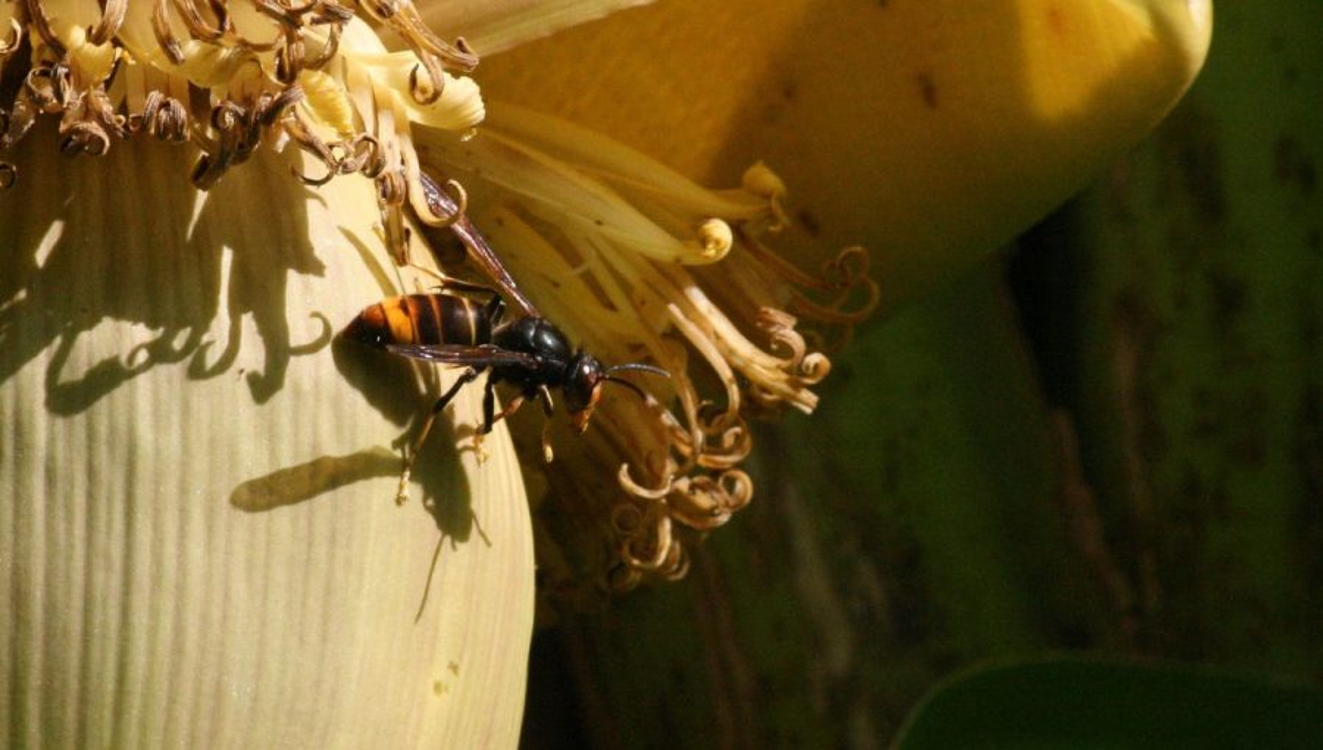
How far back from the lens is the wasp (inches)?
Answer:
7.8 in.
